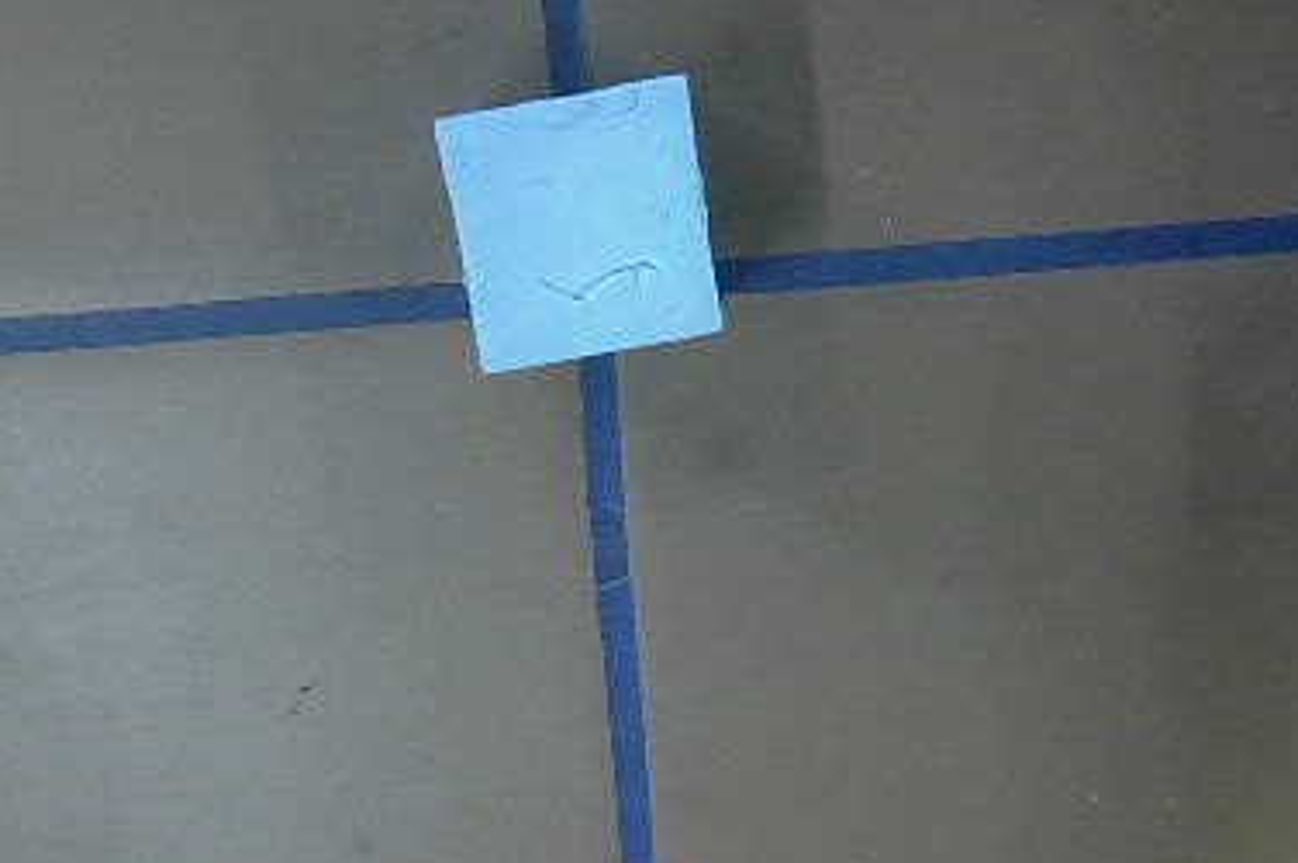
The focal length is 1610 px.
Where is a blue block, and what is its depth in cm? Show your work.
Position in the image: (574, 195)
Opposite edges: (558, 96), (605, 351)
Size in pixels = √((605 − 558)² + (351 − 96)²) = 259 px
Real size ≈ 5.9 cm
Distance = focal length × real size ÷ size in pixels = 1610 × 5.9 ÷ 259 = 36.7 cm
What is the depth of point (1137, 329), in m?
0.440
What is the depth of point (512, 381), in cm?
44.5
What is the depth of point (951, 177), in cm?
43.0
